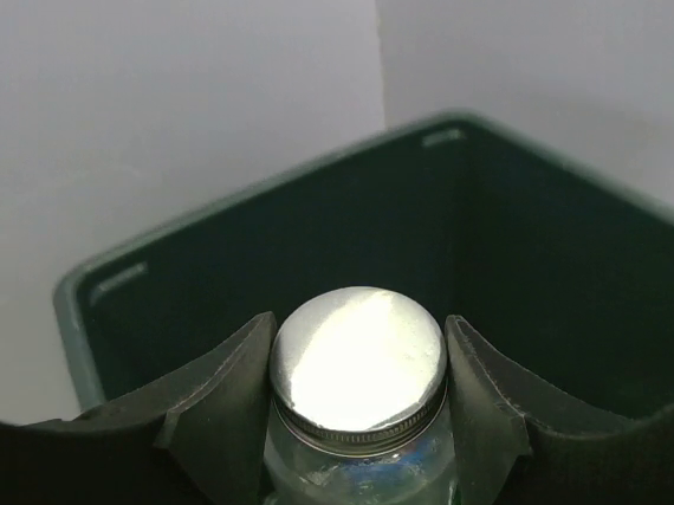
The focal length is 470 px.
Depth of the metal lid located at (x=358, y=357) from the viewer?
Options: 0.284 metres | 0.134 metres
0.134 metres
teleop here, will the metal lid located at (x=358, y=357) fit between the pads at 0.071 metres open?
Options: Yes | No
Yes
